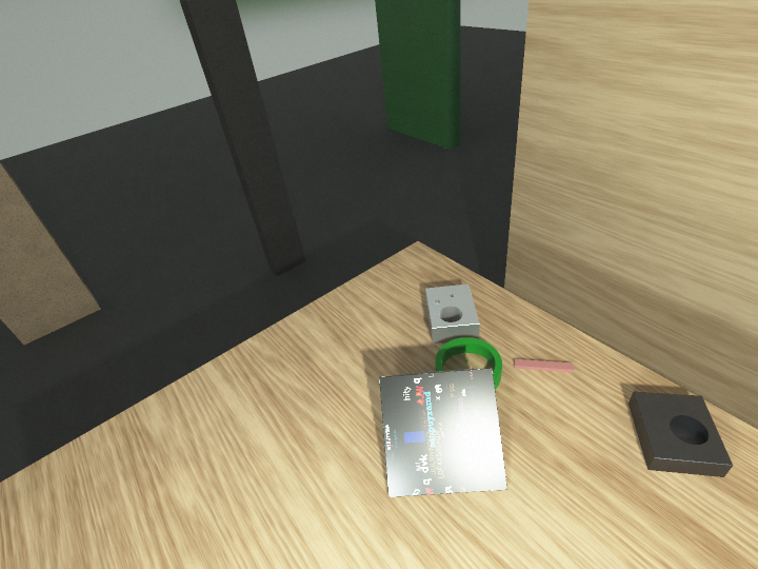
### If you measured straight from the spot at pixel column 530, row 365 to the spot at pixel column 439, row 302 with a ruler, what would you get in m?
0.17 meters.

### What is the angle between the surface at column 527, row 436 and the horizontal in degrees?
0°.

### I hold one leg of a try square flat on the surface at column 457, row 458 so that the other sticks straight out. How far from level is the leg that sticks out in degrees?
50°.

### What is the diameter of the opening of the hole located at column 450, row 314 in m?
0.04 meters.

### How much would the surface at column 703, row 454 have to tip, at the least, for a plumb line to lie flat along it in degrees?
90°.

